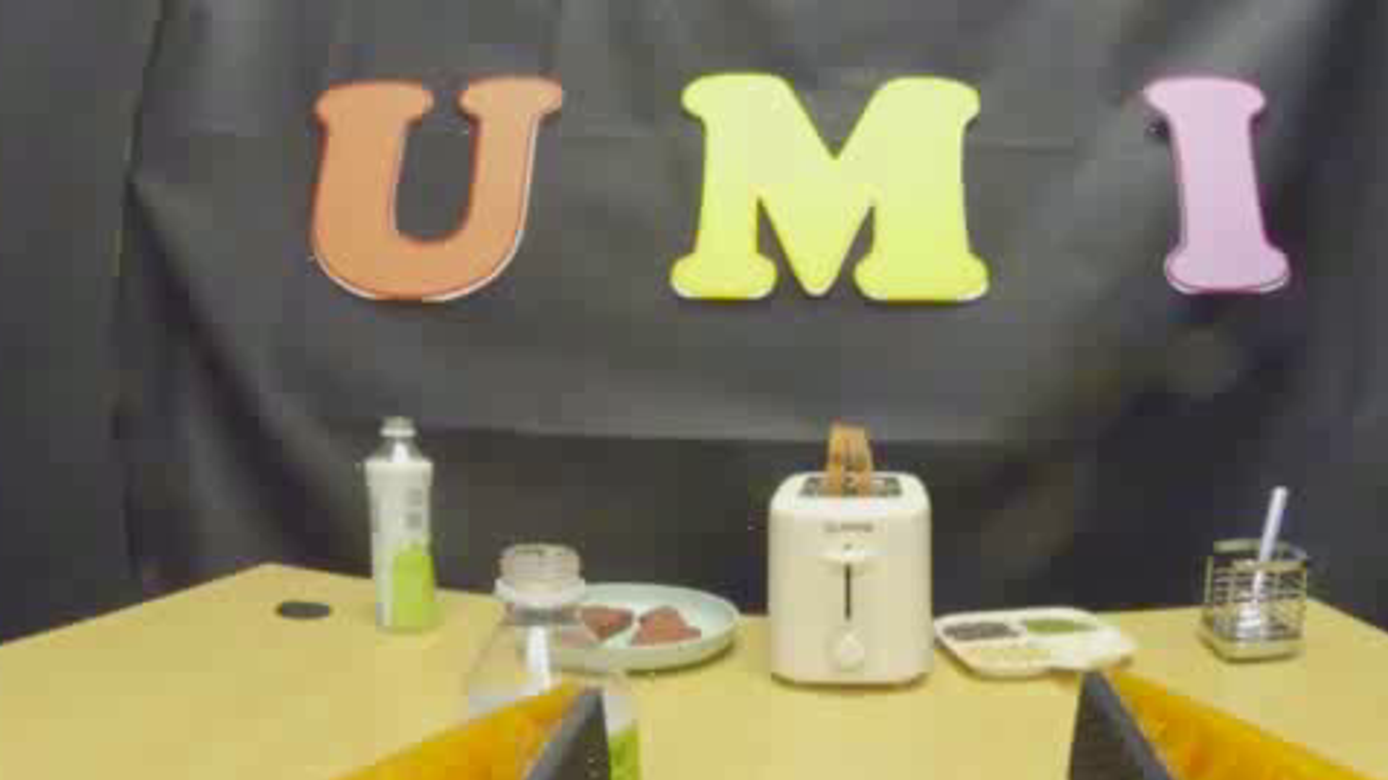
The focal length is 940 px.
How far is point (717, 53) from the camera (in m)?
1.07
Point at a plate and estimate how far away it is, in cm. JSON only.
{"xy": [644, 659], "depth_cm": 68.7}
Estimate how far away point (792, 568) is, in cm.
69.2
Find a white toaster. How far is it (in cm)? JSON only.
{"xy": [854, 528], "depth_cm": 68.6}
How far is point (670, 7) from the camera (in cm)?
107.5
